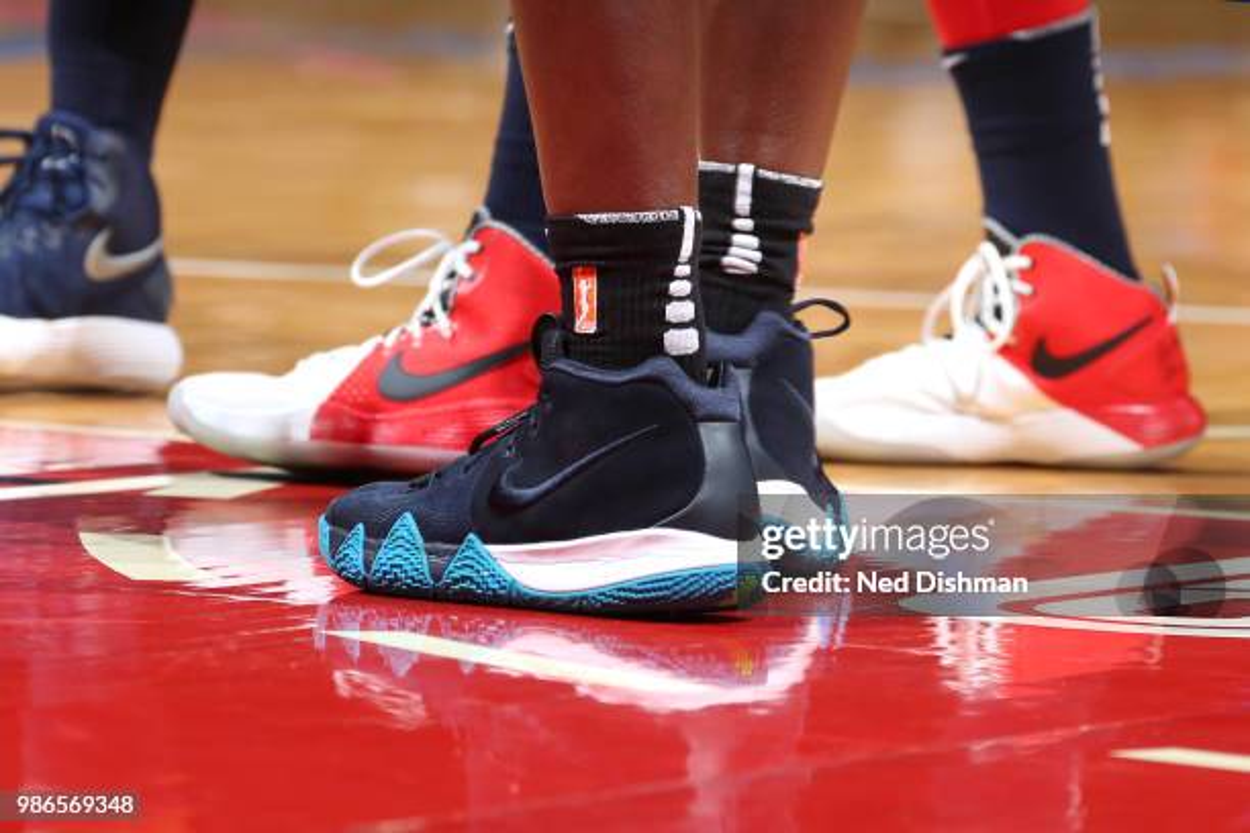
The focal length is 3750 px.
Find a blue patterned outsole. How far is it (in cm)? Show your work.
Pixel: (507, 591)
Edge pixels: (323, 554), (756, 599)
Apparent size = sqrt((756 - 323)^2 + (599 - 554)^2) = 435 px
True size ≈ 26.2 cm
Distance from the camera = focal length * true size / apparent size = 3750 * 26.2 / 435 = 225.9 cm
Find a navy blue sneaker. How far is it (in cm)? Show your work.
Pixel: (570, 503)
Edge pixels: (321, 552), (750, 466)
Apparent size = sqrt((750 - 321)^2 + (552 - 466)^2) = 438 px
True size ≈ 26.0 cm
Distance from the camera = focal length * true size / apparent size = 3750 * 26.0 / 438 = 222.6 cm
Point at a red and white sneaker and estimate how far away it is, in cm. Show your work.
Pixel: (395, 370)
Edge pixels: (215, 448), (558, 288)
Apparent size = sqrt((558 - 215)^2 + (448 - 288)^2) = 378 px
True size ≈ 27.3 cm
Distance from the camera = focal length * true size / apparent size = 3750 * 27.3 / 378 = 270.8 cm
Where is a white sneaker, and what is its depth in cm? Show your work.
Pixel: (1024, 370)
Edge pixels: (820, 403), (1179, 350)
Apparent size = sqrt((1179 - 820)^2 + (403 - 350)^2) = 363 px
True size ≈ 28.2 cm
Distance from the camera = focal length * true size / apparent size = 3750 * 28.2 / 363 = 291.3 cm
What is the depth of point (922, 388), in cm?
291.5
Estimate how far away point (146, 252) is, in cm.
317.6
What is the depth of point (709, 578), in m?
2.213
